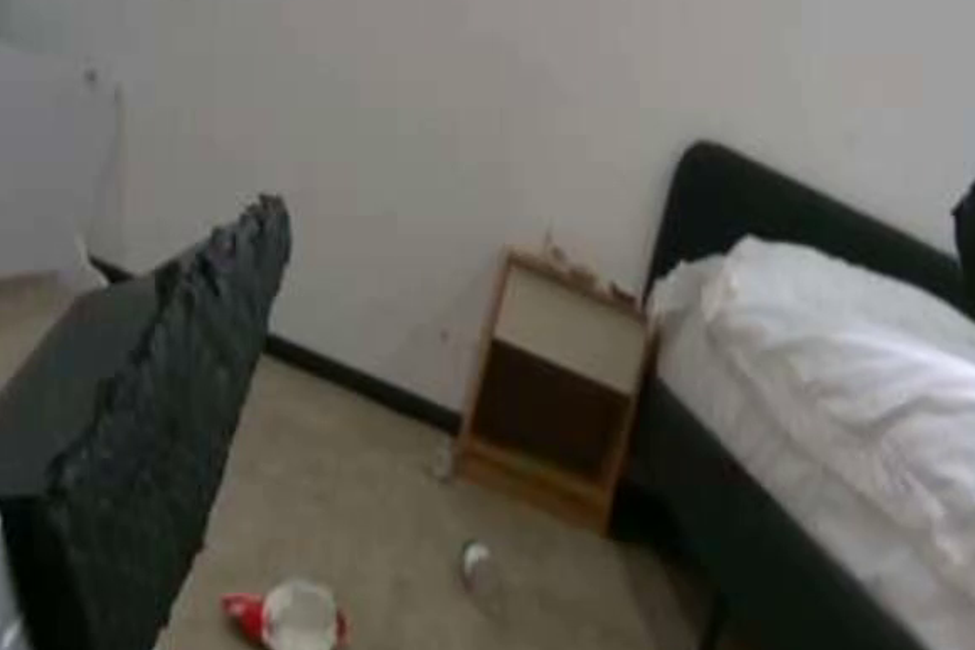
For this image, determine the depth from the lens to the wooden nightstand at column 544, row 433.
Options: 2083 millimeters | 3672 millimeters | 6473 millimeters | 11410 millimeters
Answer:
2083 millimeters
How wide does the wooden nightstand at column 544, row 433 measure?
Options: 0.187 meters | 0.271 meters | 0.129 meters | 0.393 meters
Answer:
0.393 meters
